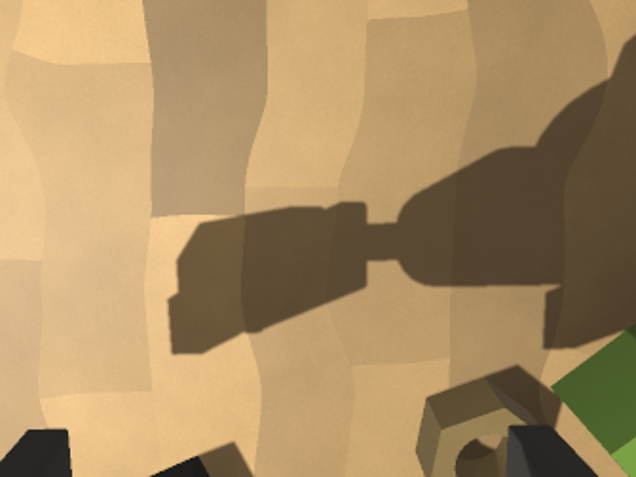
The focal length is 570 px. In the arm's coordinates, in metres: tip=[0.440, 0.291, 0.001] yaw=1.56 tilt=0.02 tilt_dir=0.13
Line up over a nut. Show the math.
Nut: at (452, 430)
Where the gripper would land: (283, 360)
Offset right in the image: about 0.047 m
Offset up in the image: about -0.012 m
Image right, in the arm's axes = (cos(yaw), sin(yaw)) = (cos(1.56), sin(1.56)) = (0.011, 1.000)
Image up, in the arm's axes = (-sin(yaw), cos(yaw)) = (-1.000, 0.011)
Move = offset right * image right + offset up * image up = 0.047 * (0.011, 1.000) + (-0.012) * (-1.000, 0.011) = (0.013, 0.047) m
Target = tip + move = (0.440, 0.291) + (0.013, 0.047) = (0.453, 0.338) m
Distance to move = sqrt(0.013^2 + 0.047^2) = 0.049 m
Lined up already (within 0.02 m)? 0.049 >= 0.02, so no
